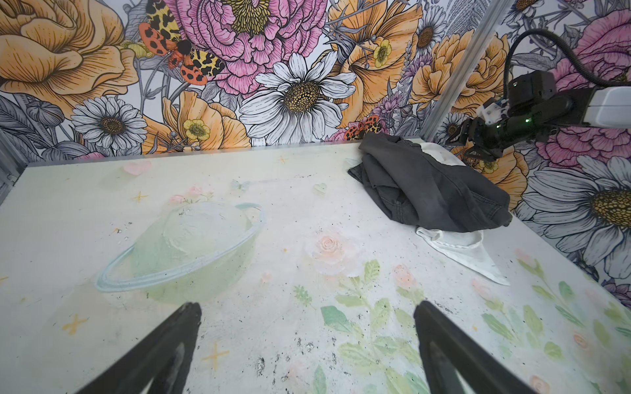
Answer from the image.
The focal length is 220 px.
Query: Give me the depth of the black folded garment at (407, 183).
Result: 0.540m.
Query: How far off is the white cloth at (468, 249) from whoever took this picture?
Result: 0.499m.
